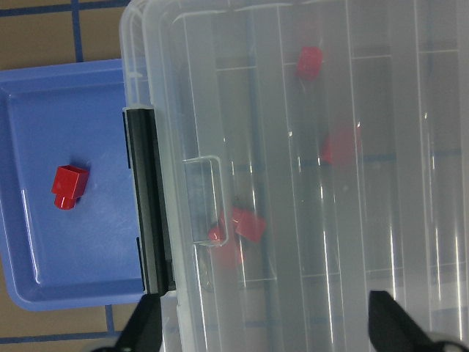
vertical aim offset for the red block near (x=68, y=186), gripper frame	Up 12 millimetres
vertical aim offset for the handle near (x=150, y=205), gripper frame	Up 14 millimetres
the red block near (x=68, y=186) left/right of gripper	Left
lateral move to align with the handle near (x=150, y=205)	Left 92 millimetres
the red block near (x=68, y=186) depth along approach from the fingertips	291 millimetres
